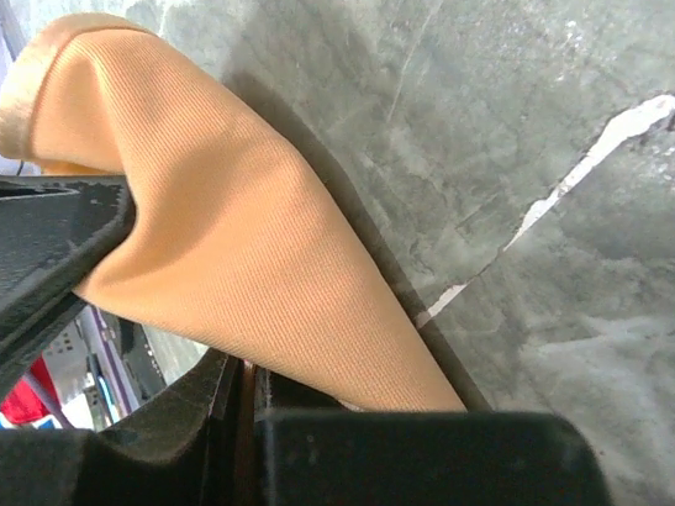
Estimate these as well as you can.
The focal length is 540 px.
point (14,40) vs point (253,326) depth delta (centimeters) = 41
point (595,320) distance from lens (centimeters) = 7
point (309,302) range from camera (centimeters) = 10
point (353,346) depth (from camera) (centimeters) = 10
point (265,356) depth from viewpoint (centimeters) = 10
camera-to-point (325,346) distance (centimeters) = 10
